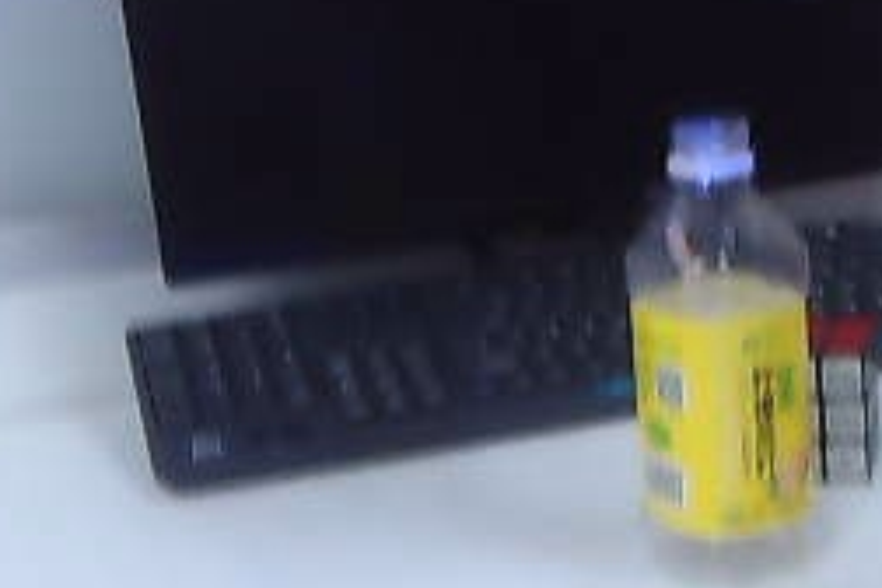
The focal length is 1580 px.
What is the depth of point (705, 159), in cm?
56.9
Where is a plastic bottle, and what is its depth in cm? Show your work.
Pixel: (719, 264)
Edge pixels: (710, 116), (729, 543)
Apparent size = sqrt((729 - 710)^2 + (543 - 116)^2) = 427 px
True size ≈ 15.7 cm
Depth = focal length * true size / apparent size = 1580 * 15.7 / 427 = 58.1 cm
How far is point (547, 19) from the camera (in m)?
0.856
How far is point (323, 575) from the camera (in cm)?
63.4
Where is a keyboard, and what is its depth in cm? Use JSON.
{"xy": [509, 344], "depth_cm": 82.8}
